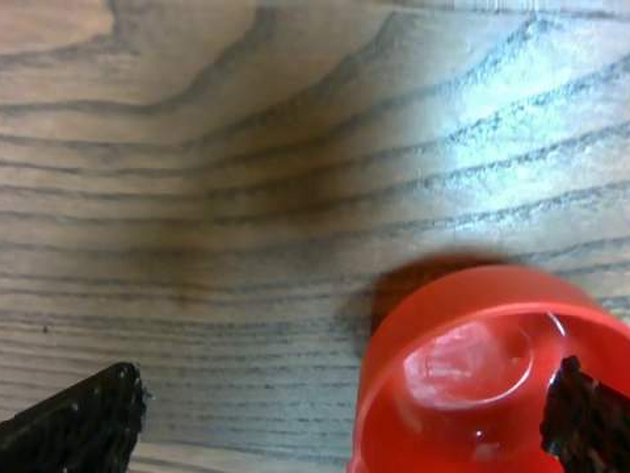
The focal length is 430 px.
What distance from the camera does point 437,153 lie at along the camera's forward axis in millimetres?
101

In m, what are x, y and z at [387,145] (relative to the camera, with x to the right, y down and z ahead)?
(0.018, -0.022, 0.103)

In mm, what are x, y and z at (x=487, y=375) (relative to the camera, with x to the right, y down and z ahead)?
(46, 37, 109)

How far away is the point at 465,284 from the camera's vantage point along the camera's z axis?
93mm

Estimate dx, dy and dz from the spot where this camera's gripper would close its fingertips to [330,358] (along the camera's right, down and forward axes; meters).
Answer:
(-0.003, 0.000, 0.023)

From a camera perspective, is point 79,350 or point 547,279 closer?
point 547,279

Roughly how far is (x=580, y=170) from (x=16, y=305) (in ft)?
0.512

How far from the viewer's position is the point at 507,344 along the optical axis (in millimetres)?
106

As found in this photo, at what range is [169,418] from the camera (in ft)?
0.426

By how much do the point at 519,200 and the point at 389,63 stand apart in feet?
0.149

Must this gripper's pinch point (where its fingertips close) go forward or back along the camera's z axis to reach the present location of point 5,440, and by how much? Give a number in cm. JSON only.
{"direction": "back", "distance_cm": 3.0}

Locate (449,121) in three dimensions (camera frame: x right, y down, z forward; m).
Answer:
(0.032, -0.027, 0.099)

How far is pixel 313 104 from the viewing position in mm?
103

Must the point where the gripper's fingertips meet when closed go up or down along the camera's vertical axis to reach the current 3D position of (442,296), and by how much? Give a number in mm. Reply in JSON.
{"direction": "up", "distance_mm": 21}

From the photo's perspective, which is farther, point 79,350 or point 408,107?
point 79,350

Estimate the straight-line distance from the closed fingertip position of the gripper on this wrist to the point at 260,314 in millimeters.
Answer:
34

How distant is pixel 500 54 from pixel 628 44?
0.094 feet

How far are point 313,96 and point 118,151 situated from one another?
0.052 m

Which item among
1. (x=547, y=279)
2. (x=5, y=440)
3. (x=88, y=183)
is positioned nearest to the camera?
(x=5, y=440)

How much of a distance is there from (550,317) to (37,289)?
138 millimetres

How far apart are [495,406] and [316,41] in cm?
10.4

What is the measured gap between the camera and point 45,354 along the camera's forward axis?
131 millimetres

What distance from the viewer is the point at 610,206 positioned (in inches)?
3.86

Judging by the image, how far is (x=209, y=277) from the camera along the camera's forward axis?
0.385ft

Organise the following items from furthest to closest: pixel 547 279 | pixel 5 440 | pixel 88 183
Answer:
pixel 88 183 → pixel 547 279 → pixel 5 440

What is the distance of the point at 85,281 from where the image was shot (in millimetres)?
123
